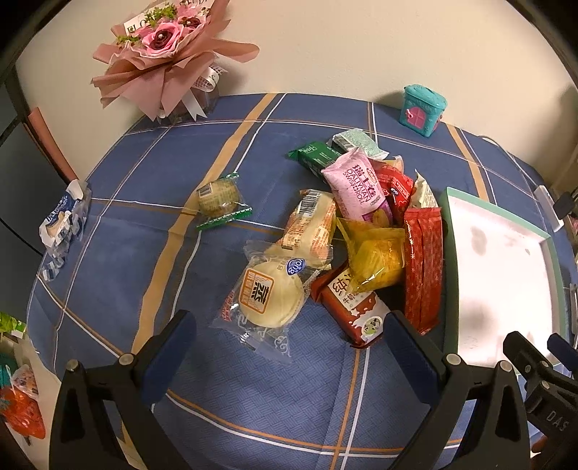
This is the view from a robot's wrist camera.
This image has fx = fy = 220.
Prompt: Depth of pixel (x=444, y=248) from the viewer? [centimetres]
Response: 21.6 centimetres.

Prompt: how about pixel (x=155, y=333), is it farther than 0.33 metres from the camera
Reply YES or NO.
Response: NO.

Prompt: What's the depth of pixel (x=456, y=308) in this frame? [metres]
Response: 0.163 metres.

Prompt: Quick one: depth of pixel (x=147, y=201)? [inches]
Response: 11.4 inches.

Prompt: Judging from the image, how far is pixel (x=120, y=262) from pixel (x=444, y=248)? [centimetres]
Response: 41.6 centimetres.

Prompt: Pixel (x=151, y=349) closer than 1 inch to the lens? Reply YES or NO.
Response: NO.

